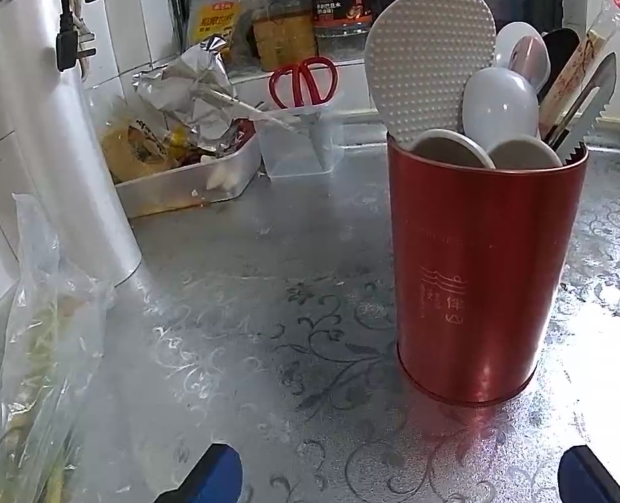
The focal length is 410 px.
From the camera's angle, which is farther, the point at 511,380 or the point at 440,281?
the point at 511,380

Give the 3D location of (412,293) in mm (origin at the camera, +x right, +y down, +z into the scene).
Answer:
(47, 19, 181)

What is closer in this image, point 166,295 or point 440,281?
point 440,281

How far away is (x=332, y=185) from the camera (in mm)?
465

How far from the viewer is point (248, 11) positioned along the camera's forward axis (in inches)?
20.49

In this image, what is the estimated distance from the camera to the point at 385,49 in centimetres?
14.2

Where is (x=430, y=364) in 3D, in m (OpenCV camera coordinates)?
(0.062, 0.058, 0.197)

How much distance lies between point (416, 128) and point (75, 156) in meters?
0.302

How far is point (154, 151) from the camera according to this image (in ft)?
1.683

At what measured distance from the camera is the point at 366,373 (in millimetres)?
233

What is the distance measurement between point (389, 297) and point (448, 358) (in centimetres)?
10.2

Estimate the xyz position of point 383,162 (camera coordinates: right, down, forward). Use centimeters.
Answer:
(8.8, -11.4, 50.0)

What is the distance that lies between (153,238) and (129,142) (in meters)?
0.142

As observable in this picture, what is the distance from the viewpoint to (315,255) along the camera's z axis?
348 millimetres

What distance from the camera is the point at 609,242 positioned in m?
0.297

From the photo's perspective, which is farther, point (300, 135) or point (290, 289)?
point (300, 135)

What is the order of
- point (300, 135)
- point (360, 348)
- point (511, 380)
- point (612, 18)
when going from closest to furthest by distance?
point (612, 18) → point (511, 380) → point (360, 348) → point (300, 135)

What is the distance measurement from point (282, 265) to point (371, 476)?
20.2cm

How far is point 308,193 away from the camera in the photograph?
0.458m

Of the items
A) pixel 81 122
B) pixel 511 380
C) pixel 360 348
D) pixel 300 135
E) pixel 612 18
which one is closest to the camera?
pixel 612 18

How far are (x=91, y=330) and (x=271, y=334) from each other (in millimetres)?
152

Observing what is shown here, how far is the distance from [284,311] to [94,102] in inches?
16.74

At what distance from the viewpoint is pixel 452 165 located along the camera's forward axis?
0.134 meters
